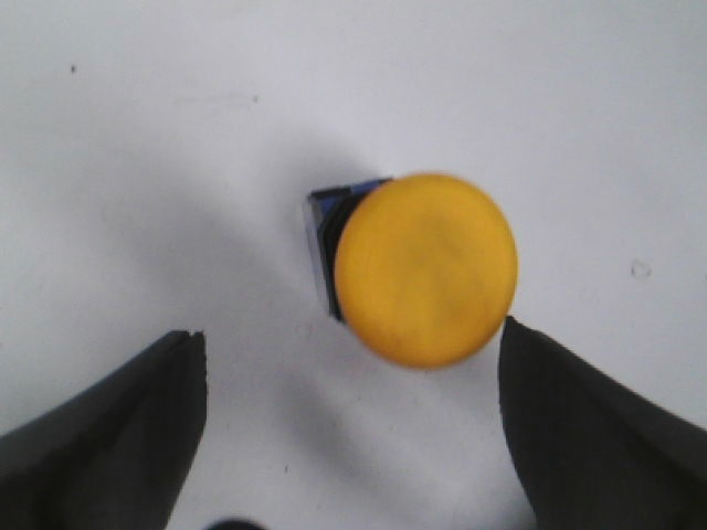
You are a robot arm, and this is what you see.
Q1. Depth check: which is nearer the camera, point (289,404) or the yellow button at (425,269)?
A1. The yellow button at (425,269)

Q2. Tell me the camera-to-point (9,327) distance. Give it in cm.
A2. 15.9 cm

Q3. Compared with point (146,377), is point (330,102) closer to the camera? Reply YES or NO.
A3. NO

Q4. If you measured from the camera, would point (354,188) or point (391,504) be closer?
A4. Point (354,188)

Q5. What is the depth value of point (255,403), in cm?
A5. 17.6 cm

